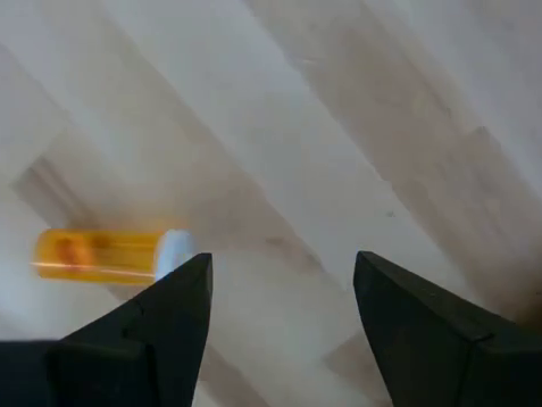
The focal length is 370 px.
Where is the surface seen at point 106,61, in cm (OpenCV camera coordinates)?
(-6.9, -5.9, 15.0)

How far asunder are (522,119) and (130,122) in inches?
6.31

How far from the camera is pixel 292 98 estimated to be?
5.95 inches

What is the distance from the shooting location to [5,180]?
162mm

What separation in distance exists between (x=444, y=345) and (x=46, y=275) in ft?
0.523

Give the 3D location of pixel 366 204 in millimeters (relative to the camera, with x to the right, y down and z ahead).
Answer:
(41, 0, 160)

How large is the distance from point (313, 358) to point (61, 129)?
0.157 m

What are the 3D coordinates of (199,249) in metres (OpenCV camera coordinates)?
(-0.033, 0.021, 0.167)

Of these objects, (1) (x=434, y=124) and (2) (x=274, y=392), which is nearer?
(1) (x=434, y=124)

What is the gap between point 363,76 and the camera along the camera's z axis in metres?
0.149

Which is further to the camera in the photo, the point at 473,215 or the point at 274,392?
the point at 274,392

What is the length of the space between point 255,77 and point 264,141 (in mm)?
26

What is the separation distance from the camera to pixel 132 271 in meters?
0.155

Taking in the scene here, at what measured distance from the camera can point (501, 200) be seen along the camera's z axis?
0.158m

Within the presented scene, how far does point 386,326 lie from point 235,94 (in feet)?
0.348

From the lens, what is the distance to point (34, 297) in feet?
0.576

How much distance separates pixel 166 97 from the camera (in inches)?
5.99

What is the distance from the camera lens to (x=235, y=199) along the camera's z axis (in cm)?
16.1

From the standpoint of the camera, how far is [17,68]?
15.1cm

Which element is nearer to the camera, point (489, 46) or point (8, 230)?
point (489, 46)

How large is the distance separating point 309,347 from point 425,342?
0.113 m
